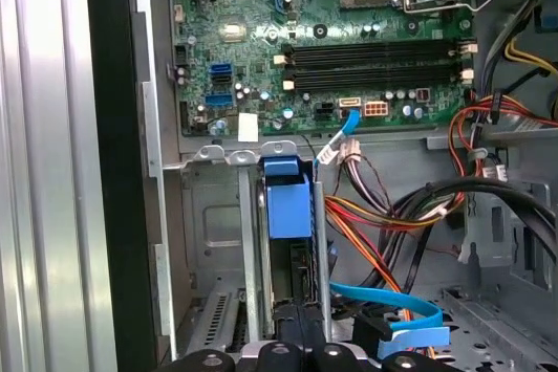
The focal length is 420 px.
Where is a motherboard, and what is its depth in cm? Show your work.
Location: (295, 33)
Edges: (174, 26), (473, 18)
Span in pixels = sqrt((473 - 174)^2 + (26 - 18)^2) = 299 px
Physical span: about 24.4 cm
Distance from the camera = focal length * physical span / span in pixels = 420 * 24.4 / 299 = 34.3 cm
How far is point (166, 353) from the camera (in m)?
0.20
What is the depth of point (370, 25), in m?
0.33
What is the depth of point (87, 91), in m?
0.36
